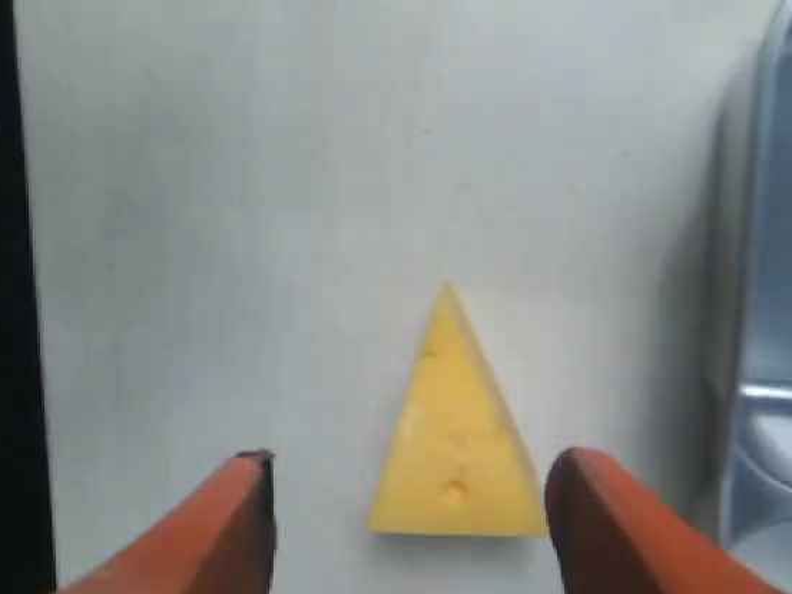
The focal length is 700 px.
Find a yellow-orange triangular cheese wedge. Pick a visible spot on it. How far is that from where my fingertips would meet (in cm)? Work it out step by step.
Where the fingertips would meet: pixel (420, 500), depth ≈ 12.0 cm
Yellow-orange triangular cheese wedge: pixel (448, 445), depth ≈ 19.4 cm
Ahead = object depth − fingertip depth = 19.4 − 12.0 = 7.4 cm
Right of the fingertips ≈ 0.8 cm
Down from the fingertips ≈ 0.5 cm
Total distance = √(ahead² + right² + down²) = √(7.4² + 0.8² + 0.5²) = 7.5 cm
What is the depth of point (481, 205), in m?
0.208
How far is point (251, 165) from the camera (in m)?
0.212
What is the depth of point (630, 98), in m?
0.198
